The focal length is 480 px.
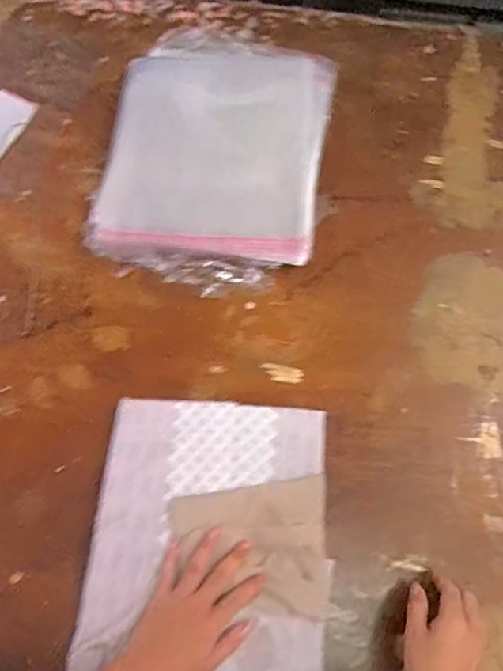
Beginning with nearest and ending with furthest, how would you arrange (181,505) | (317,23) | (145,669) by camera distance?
(145,669) → (181,505) → (317,23)

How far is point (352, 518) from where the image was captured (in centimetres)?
58.4

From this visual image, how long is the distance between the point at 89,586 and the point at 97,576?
0.013 meters

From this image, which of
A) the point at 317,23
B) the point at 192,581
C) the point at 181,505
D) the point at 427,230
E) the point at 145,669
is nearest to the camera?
the point at 145,669

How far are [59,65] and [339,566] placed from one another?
0.923 metres

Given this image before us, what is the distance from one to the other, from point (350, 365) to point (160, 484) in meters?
0.293

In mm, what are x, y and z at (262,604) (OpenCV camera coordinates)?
(13, 295, 523)

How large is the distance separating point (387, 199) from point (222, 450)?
460mm

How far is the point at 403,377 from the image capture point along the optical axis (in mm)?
649

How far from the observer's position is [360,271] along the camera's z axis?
0.699 meters

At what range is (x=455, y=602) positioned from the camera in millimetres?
485

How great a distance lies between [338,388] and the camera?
643 mm

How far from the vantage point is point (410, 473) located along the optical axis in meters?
0.605

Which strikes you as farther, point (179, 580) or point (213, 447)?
point (213, 447)

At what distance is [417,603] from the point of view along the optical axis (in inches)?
19.69

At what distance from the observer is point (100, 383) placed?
659mm

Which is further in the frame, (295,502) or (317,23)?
(317,23)

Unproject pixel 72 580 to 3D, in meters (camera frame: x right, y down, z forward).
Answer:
(-0.212, 0.290, 0.566)

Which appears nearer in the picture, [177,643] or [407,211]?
[177,643]

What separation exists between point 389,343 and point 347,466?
18.1 centimetres

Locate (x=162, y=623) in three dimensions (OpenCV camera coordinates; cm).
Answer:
(-9.0, 29.1, 48.3)

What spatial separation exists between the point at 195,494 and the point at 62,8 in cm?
93.0

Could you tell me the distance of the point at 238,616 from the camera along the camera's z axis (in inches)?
20.15
